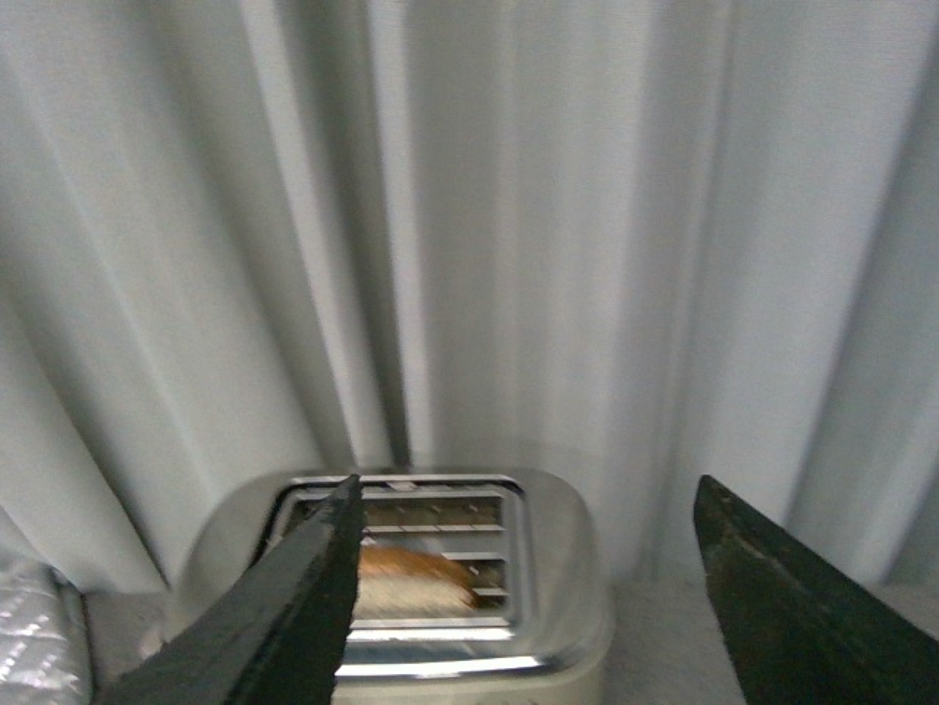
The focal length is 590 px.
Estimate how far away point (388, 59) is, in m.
0.332
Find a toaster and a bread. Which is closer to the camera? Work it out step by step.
Toaster: pixel (567, 564), depth: about 34.0 cm
Bread: pixel (410, 579), depth: about 30.4 cm
Depths: 30.4 < 34.0
Answer: bread
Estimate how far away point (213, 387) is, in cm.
43.3
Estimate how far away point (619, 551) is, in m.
0.553
